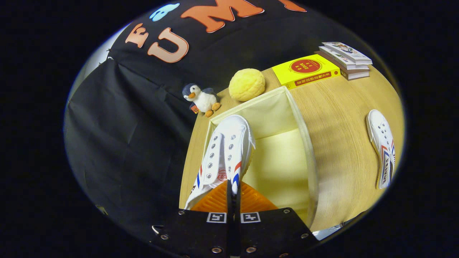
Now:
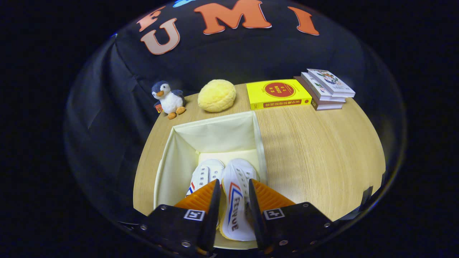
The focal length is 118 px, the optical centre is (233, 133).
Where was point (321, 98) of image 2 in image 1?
[348, 67]
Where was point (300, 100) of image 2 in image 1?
[330, 72]
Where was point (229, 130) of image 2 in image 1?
[265, 111]
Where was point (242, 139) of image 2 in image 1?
[281, 119]
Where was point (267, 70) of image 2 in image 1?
[286, 50]
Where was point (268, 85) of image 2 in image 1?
[294, 64]
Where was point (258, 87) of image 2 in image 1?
[284, 68]
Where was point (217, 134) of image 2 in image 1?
[255, 118]
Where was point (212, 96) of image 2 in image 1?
[242, 85]
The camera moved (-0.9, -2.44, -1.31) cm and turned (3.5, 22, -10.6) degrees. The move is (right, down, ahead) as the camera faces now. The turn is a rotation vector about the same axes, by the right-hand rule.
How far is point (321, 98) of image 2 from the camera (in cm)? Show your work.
Match in image 1: (348, 67)
Lens distortion: too large to triangulate
Estimated depth ≈ 35.0 cm
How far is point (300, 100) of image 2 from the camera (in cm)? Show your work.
Match in image 1: (330, 72)
Lens distortion: too large to triangulate
Estimated depth ≈ 39.4 cm
